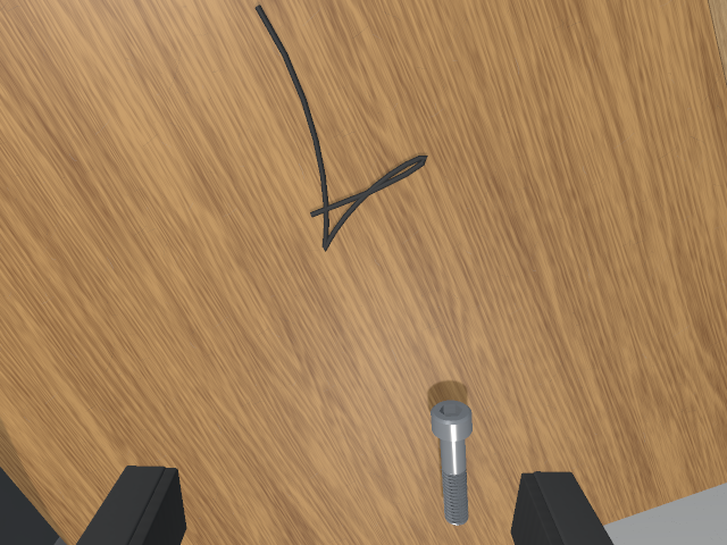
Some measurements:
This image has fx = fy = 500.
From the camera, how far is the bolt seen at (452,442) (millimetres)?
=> roughly 376 mm
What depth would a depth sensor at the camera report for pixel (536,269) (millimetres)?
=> roughly 359 mm
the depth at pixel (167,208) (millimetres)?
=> roughly 344 mm
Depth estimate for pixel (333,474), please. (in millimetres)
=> roughly 415 mm
